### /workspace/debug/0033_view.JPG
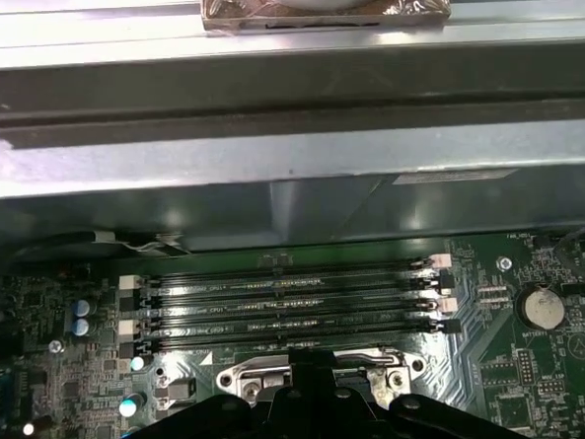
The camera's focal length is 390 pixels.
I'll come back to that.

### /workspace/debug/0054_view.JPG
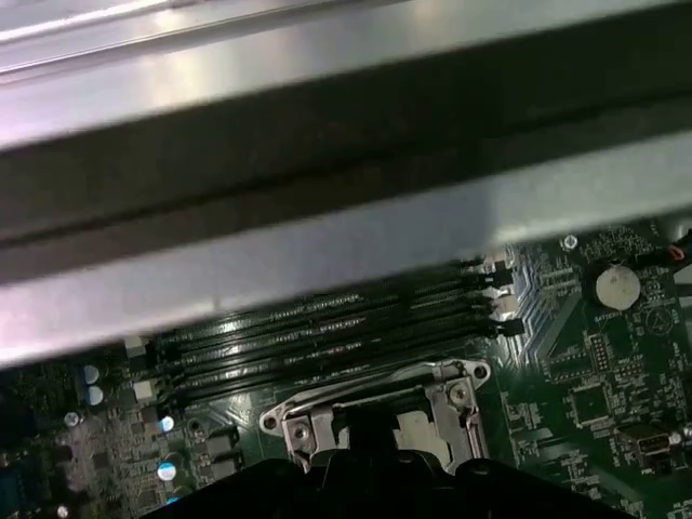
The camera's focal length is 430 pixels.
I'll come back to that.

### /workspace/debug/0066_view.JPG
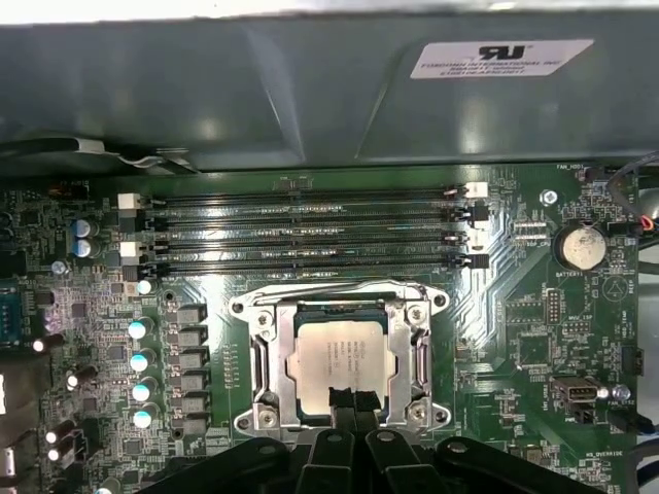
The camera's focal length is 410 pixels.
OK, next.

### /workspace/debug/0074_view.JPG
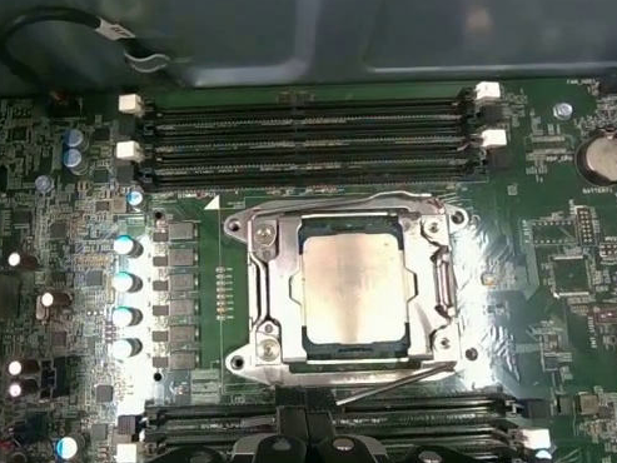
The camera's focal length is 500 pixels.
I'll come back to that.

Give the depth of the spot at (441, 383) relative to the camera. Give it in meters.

0.205 metres.

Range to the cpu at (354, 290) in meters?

0.201 metres.

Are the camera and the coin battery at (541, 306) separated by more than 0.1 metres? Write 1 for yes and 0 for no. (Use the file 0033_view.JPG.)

1

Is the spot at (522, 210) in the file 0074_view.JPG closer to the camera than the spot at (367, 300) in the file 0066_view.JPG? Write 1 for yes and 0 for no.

0

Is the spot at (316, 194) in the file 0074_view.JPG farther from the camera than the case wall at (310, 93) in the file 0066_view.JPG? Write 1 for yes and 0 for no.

1

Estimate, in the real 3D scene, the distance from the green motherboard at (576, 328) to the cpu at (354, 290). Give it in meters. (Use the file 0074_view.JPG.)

0.095 metres.

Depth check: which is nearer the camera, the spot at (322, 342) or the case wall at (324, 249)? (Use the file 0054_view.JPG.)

The case wall at (324, 249).

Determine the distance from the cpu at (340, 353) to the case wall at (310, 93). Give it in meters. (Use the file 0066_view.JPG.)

0.123 metres.

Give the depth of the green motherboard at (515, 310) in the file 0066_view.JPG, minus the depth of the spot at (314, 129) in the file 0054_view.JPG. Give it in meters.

0.157 metres.

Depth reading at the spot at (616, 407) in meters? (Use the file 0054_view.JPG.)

0.192 metres.

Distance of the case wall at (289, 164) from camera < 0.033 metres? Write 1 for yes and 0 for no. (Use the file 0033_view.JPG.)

0

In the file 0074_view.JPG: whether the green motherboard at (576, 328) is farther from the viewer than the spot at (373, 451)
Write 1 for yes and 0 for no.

1

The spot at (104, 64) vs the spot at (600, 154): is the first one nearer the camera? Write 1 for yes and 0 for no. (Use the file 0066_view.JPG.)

1

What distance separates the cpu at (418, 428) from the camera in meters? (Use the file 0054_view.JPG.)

0.182 metres.

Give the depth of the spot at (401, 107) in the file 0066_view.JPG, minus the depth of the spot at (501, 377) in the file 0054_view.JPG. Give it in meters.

-0.082 metres.

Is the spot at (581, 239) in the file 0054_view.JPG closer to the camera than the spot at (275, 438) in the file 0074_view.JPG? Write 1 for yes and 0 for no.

0

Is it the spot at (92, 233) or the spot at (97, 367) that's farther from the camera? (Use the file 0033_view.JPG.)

The spot at (97, 367).

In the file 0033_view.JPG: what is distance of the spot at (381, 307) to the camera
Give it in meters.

0.199 metres.

